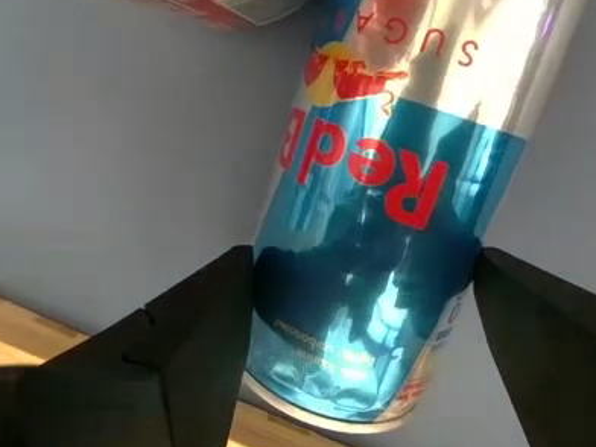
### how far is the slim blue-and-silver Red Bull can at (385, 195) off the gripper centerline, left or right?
right: 0.2 cm

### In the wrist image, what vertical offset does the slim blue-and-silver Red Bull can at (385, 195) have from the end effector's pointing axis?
up: 2.2 cm

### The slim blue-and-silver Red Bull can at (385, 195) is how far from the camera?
9.1 cm

